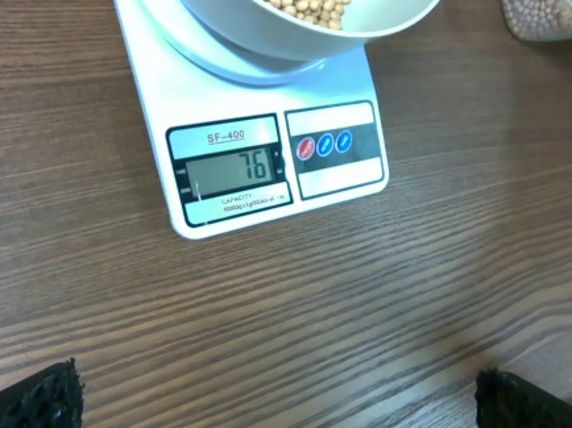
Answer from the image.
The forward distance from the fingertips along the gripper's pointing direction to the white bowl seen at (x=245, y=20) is 14 cm.
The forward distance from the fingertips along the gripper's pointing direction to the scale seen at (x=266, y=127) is 19 cm.
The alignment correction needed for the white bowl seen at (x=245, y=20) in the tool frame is 2 cm to the left and 8 cm up.
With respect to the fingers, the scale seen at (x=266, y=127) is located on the left.
